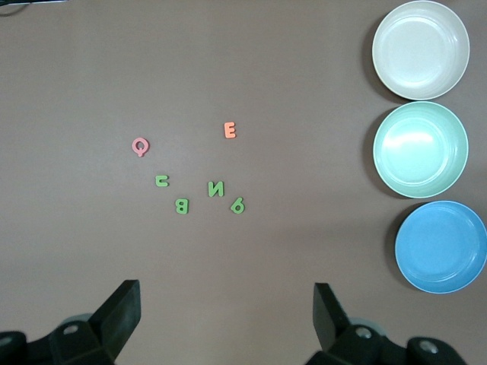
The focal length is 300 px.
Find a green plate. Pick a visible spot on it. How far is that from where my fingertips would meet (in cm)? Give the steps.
Where the fingertips would meet: at (227, 297), depth ≈ 16.4 cm
Green plate: at (421, 141), depth ≈ 62.0 cm
Forward = object depth - fingertip depth = 62.0 - 16.4 = 45.6 cm
Right of the fingertips ≈ 38.3 cm
Down from the fingertips ≈ -15.7 cm
Straight-line distance = √(forward² + right² + down²) = √(45.6² + 38.3² + (-15.7)²) = 61.6 cm
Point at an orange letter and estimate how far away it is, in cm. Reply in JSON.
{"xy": [229, 125], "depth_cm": 61.0}
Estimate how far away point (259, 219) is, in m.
0.626
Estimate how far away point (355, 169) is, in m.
0.625
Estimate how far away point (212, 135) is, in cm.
61.6
